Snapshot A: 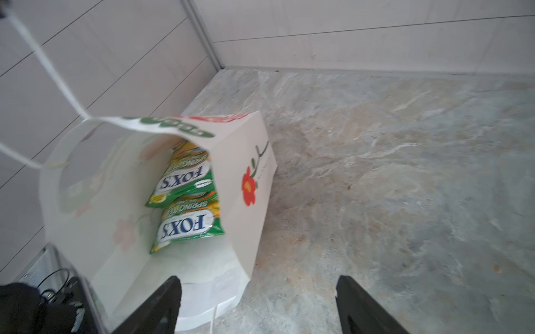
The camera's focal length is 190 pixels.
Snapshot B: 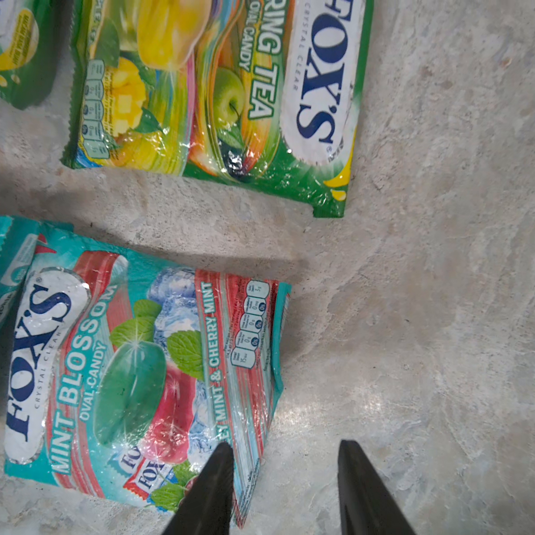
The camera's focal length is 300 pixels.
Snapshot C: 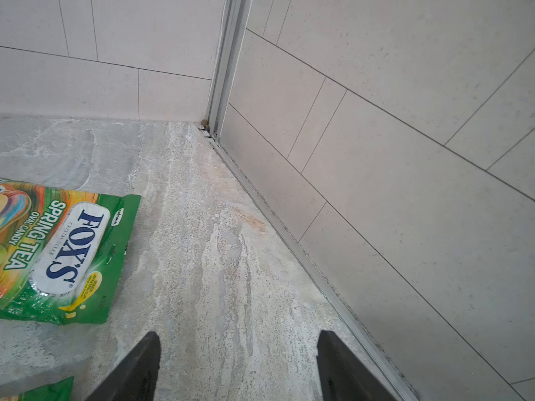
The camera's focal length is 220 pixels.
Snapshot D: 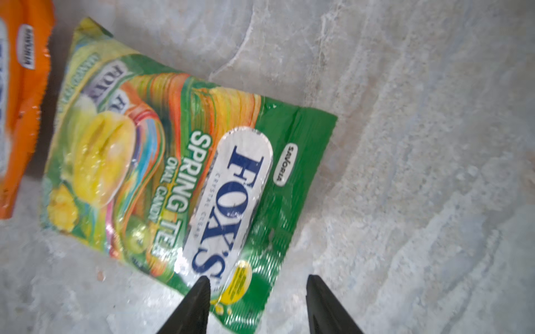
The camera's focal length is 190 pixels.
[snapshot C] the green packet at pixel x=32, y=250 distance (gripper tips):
19.1 centimetres
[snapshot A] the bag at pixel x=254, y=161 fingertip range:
16.5 centimetres
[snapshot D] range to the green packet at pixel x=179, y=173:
10.9 centimetres
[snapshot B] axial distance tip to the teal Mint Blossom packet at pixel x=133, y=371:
6.0 centimetres
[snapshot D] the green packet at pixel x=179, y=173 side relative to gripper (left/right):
left
